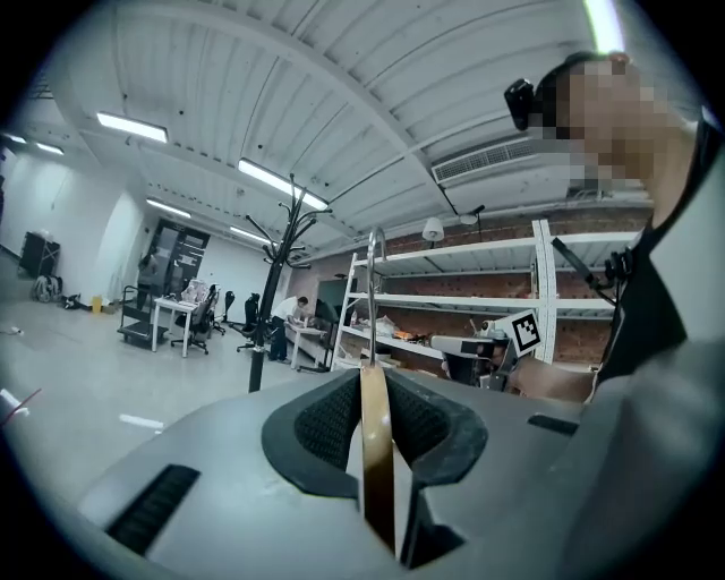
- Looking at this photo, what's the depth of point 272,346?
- About 2.88 m.
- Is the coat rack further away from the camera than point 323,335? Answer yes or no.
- no
